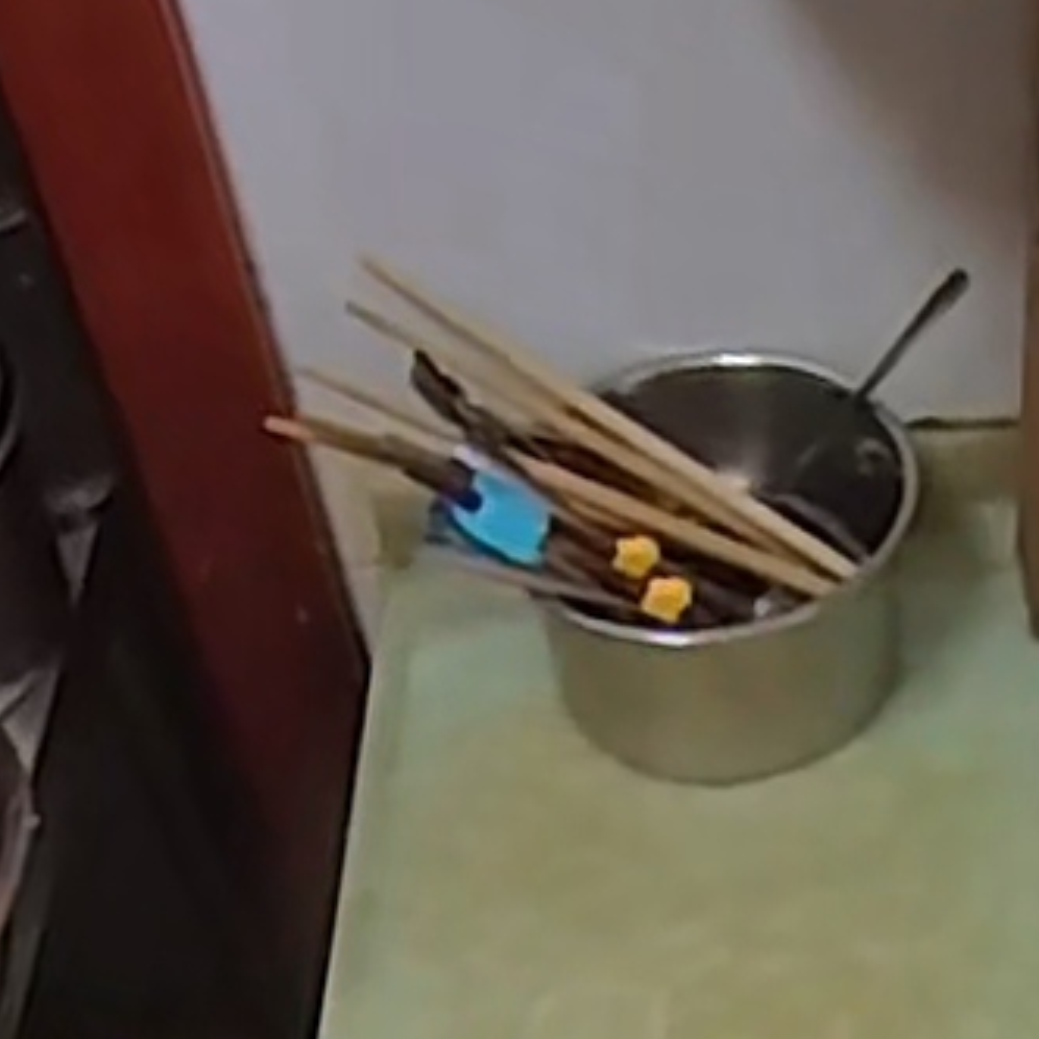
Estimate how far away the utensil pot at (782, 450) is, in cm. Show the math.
Opposite edges: (728, 352), (728, 786)
True size ≈ 16.4 cm
Apparent size = 786 - 352 = 434 px
Focal length ≈ 2180 px
Depth = focal length * true size / apparent size = 2180 * 16.4 / 434 = 82.4 cm
